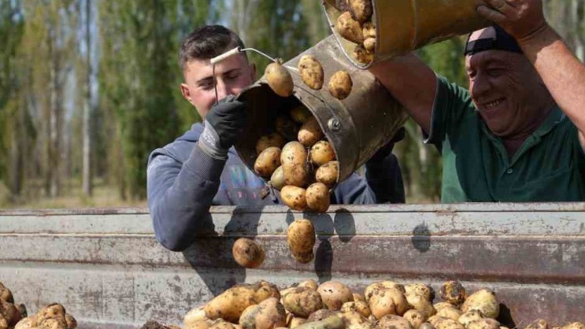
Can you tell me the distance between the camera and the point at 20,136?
31.3m

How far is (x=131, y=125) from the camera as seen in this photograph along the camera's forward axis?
24.8 meters

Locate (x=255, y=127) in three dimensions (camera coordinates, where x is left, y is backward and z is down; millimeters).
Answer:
(176, -4398, -173)

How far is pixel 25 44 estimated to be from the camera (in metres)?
30.7

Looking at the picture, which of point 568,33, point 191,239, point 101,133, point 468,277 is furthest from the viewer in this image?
point 101,133

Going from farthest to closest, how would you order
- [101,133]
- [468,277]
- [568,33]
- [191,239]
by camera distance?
[101,133] > [568,33] > [191,239] > [468,277]

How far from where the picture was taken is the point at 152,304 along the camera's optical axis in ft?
13.9

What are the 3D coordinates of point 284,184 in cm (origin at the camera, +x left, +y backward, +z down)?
(3, -404, 9)

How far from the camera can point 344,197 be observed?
4.80 m

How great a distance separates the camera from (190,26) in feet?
83.3

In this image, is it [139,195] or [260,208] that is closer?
[260,208]

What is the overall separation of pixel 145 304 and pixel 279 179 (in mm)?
887

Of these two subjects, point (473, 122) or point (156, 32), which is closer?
point (473, 122)

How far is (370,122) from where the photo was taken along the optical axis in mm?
4116

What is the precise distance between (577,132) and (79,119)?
42.6m

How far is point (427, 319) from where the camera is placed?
3.28 meters

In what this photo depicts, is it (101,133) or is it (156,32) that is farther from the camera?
(101,133)

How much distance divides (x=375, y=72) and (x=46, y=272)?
2.00 m

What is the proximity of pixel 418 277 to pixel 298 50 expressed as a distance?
21.4m

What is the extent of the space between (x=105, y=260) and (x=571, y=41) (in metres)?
20.8

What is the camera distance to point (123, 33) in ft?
83.1

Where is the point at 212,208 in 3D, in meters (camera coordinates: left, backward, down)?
(0.35, -4.10, 0.19)

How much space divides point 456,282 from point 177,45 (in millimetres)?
22099
